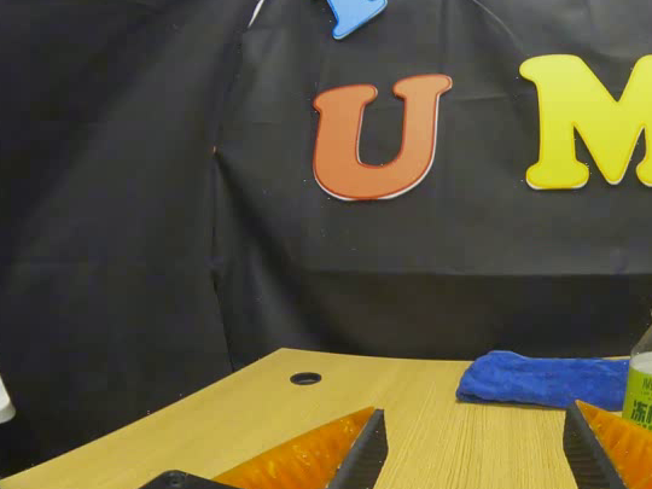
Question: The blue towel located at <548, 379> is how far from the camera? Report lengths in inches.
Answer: 17.0 in

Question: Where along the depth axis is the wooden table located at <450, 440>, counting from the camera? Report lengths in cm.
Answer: 37.8 cm

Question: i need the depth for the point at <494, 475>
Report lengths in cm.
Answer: 29.1 cm

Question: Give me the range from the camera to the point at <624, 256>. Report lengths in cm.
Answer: 48.8 cm

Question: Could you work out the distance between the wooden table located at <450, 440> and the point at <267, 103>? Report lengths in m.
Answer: 0.890 m

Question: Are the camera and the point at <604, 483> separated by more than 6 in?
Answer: nope

